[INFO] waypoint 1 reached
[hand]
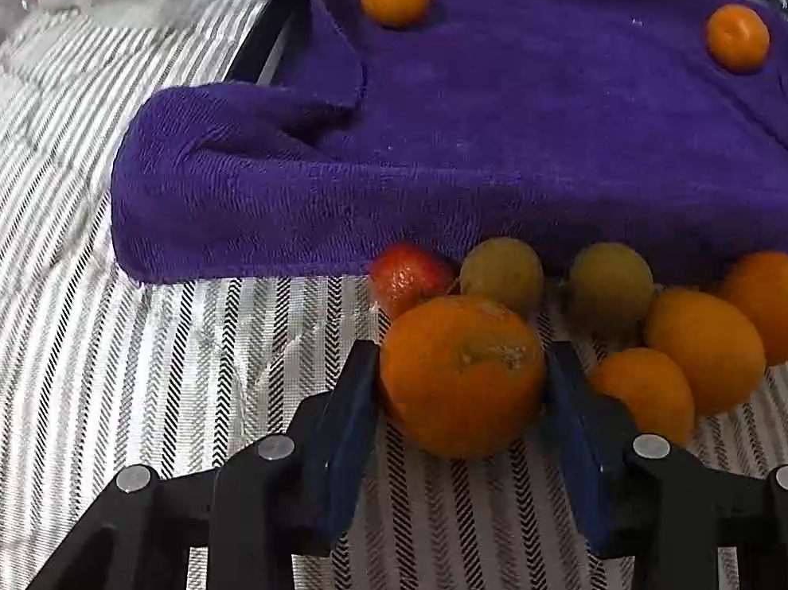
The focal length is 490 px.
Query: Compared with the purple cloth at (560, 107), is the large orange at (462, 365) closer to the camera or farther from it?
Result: Closer.
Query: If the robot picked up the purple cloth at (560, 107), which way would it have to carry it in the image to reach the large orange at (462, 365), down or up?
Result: Down.
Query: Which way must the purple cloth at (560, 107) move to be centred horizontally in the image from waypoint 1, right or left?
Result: Left.
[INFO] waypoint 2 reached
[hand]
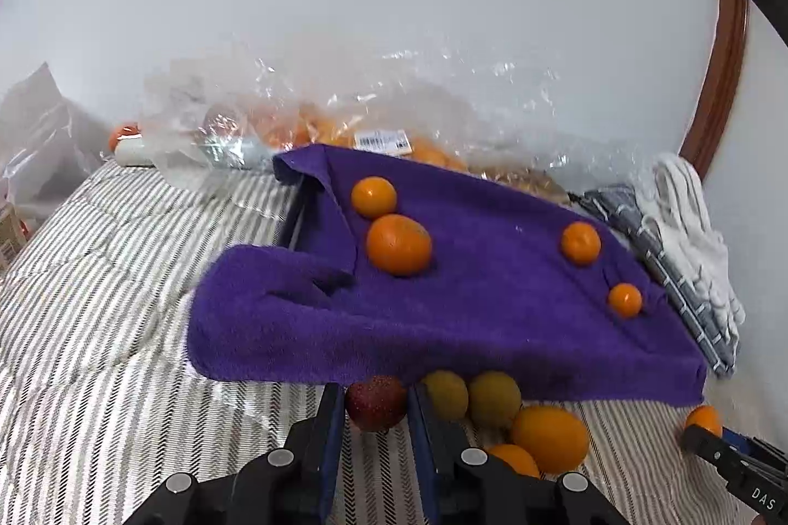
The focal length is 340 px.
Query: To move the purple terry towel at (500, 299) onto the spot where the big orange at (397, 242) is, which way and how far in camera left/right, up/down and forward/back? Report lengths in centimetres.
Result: 7.2 cm to the left / 3.2 cm up / 2.5 cm back.
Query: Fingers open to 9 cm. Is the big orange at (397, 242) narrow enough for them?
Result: Yes.
